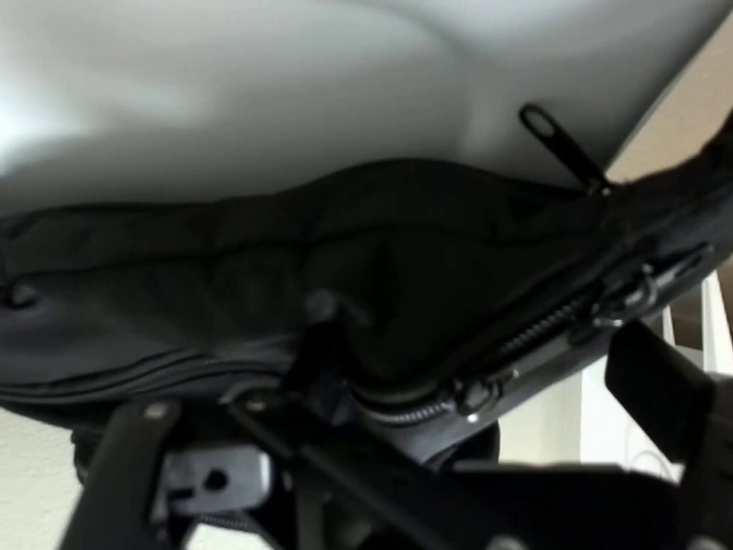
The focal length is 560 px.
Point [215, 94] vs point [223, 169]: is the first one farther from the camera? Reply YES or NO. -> NO
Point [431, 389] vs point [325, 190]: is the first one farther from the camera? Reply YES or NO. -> NO
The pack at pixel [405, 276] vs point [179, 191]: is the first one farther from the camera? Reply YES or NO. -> NO
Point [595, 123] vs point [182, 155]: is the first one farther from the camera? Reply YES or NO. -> NO
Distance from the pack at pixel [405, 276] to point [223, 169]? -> About 2.6 inches
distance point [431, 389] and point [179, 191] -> About 4.1 inches
